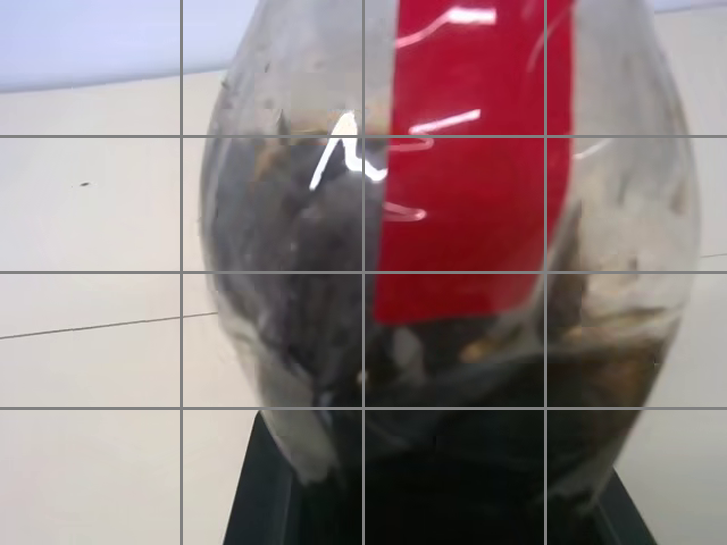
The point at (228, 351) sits 17.6 centimetres from the camera.
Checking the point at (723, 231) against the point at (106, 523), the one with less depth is the point at (106, 523).
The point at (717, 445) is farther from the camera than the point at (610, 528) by 6.5 centimetres.
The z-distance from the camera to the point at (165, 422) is 15.4 centimetres.
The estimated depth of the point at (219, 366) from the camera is 17.1 centimetres.
